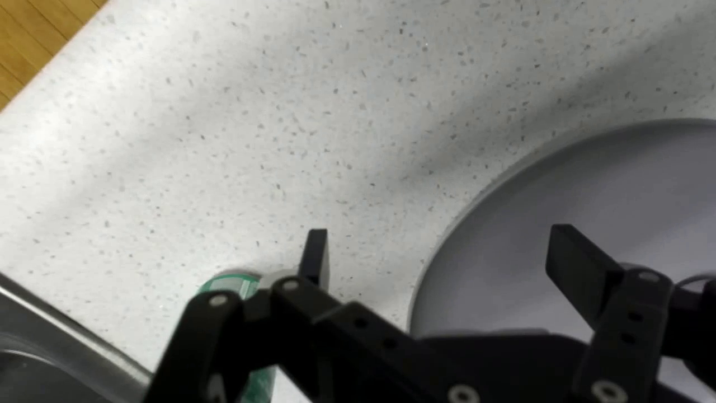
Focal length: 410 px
Question: What depth would a depth sensor at the camera report for the spot at pixel [339, 132]?
Answer: 216 mm

Question: What depth would a depth sensor at the camera report for the spot at pixel [188, 156]?
Answer: 219 mm

Question: What depth would a depth sensor at the camera report for the spot at pixel [660, 142]?
Answer: 216 mm

Question: What depth would a depth sensor at the camera report for the spot at pixel [100, 196]?
Answer: 227 mm

Question: What depth would a depth sensor at the camera report for the spot at pixel [317, 288]?
Answer: 111 mm

Question: What depth would a depth sensor at the camera report for the spot at pixel [133, 145]?
Answer: 216 mm

Question: If I'm looking through this camera, how far away is the spot at pixel [310, 123]?
Answer: 214 mm

